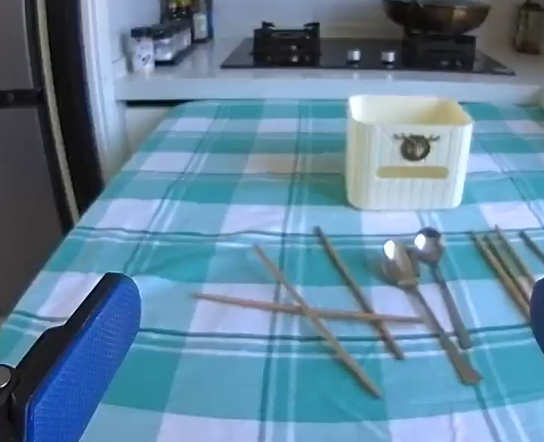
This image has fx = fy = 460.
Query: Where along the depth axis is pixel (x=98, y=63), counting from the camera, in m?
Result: Roughly 0.964 m.
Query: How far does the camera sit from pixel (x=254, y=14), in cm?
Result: It's about 146.7 cm away.
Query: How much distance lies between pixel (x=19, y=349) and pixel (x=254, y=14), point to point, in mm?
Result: Straight line: 1360 mm.
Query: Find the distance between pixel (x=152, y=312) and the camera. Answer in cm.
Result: Maybe 46.3 cm.
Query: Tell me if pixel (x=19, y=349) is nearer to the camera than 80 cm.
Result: Yes.
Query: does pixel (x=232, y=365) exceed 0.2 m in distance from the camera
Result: Yes.
